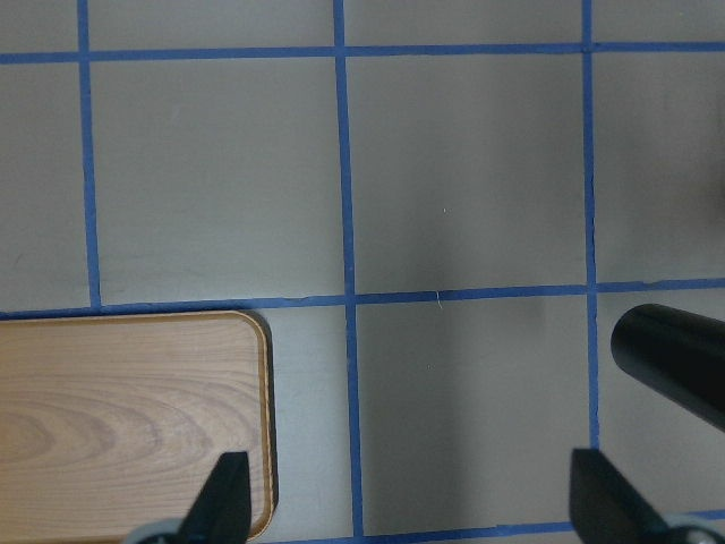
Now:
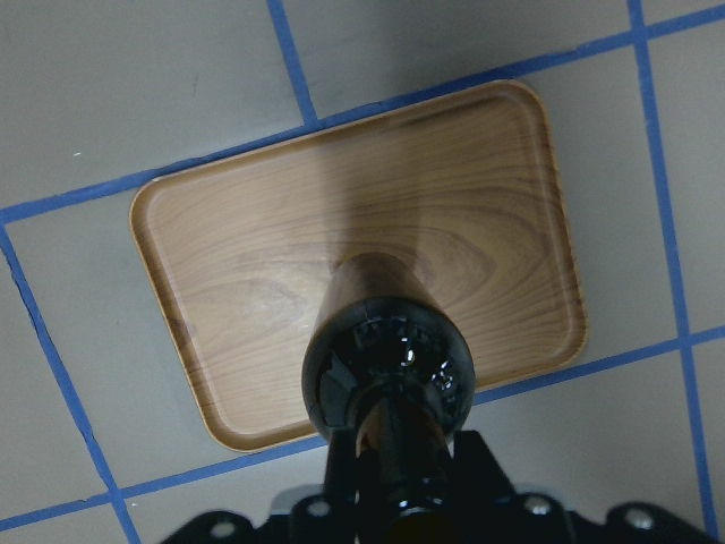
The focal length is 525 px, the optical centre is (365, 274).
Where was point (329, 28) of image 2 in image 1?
[125, 245]
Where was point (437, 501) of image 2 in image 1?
moved
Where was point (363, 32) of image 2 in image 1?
[149, 253]
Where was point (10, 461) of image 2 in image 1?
out of view
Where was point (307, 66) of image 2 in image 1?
[103, 267]
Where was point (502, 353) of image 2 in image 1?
hidden
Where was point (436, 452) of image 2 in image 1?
out of view
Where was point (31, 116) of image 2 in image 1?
out of view
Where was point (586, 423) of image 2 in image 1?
out of view
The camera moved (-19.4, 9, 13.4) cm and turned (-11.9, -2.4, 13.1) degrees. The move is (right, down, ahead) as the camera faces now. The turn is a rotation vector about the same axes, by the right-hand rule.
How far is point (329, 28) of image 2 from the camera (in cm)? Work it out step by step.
Same point in image 1: (125, 245)
Lens distortion: small
Corrected for the turn = (125, 245) rotated by (11.9, 2.4, -13.1) degrees = (133, 189)
Parallax in x = 133 - 329 = -196 px
Pixels from centre = 133 - 365 = -232 px
Depth = (focal length · move right - pixels from centre · move ahead) / parallax = (525 · (-19.4) - (-232) · 13.4) / (-196) = (-10185 - (-3108.8)) / (-196) = -7076.2 / (-196) = 36.1 cm
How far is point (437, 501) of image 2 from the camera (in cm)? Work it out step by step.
Same point in image 1: it moved, so can't triangulate
Depth by eye ≈ 12.7 cm
